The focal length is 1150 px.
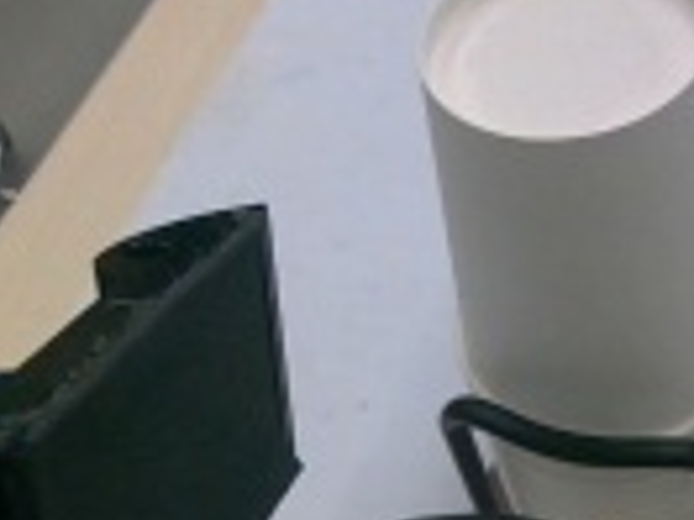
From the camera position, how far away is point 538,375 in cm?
23.7

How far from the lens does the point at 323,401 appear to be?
1.373ft

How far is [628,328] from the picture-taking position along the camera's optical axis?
0.219 metres

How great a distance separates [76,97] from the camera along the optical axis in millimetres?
1614

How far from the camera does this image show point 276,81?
0.535 meters

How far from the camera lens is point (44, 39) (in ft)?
5.611

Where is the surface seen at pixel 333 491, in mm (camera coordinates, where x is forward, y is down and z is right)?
(395, 77, -3)

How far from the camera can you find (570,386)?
9.24 inches

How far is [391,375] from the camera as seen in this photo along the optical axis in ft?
1.370

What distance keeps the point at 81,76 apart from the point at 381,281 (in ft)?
4.152

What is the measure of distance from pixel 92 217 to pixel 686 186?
1.209ft

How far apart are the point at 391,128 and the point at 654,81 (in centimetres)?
30.0

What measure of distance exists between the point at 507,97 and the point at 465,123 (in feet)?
0.045

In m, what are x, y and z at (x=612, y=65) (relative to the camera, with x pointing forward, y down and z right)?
(0.204, -0.036, 0.048)

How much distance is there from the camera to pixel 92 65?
1.648 m

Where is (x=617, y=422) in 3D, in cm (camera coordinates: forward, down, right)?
(24.0, 3.5, 5.8)
